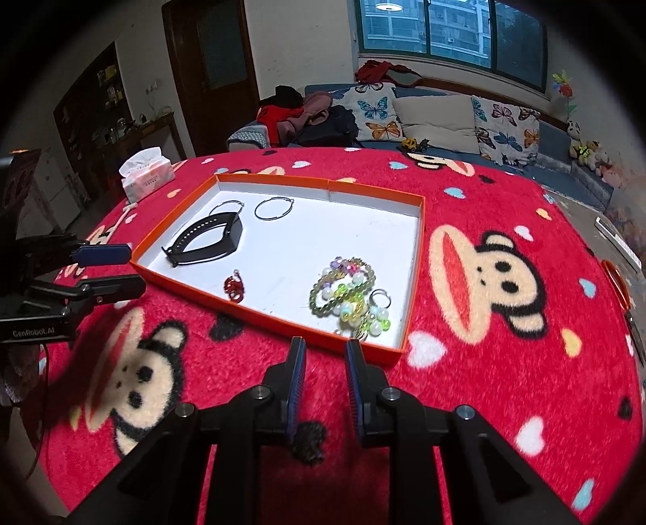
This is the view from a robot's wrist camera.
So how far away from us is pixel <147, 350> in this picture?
17.8 centimetres
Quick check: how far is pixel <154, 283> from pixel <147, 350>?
8.3 centimetres
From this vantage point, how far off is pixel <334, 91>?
134.4 centimetres
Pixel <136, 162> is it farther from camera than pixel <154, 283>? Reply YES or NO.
YES
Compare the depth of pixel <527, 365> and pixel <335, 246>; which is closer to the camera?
pixel <527, 365>
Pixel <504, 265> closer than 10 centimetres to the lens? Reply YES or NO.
NO
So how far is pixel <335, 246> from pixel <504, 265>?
18.2 centimetres
